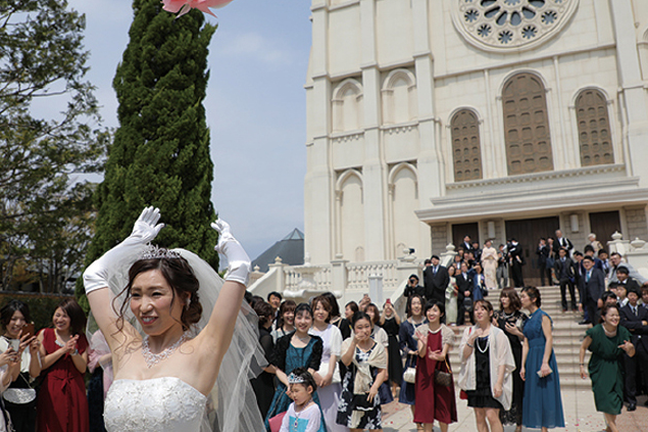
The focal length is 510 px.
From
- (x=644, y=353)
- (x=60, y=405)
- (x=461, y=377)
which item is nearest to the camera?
(x=60, y=405)

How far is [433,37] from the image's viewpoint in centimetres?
2310

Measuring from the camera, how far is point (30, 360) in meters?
4.66

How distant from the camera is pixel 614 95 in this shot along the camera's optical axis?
1976 centimetres

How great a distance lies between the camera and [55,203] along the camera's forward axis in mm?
10369

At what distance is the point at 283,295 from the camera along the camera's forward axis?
51.1 ft

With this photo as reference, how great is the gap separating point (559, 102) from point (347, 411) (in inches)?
737

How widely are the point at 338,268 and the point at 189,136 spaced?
8400 mm

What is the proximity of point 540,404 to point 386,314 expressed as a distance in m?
3.70

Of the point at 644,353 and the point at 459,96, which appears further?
the point at 459,96

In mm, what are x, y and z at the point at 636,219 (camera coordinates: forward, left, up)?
(18270, -10934, -103)

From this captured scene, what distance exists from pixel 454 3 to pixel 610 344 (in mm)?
19820

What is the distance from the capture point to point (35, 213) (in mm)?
10124

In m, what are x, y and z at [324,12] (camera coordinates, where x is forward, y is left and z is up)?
(24.45, 0.00, 9.71)

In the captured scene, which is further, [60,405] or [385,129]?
[385,129]

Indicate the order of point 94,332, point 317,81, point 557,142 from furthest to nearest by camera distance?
point 317,81 > point 557,142 > point 94,332

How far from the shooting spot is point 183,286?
220 cm

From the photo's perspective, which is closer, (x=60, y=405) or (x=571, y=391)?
(x=60, y=405)

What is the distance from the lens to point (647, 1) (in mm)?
19470

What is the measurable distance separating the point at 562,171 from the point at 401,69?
8.20 metres

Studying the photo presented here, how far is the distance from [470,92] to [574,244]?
7.69 m

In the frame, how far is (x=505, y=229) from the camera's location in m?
20.2

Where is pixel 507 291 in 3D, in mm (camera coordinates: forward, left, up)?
(6733, -2376, -976)
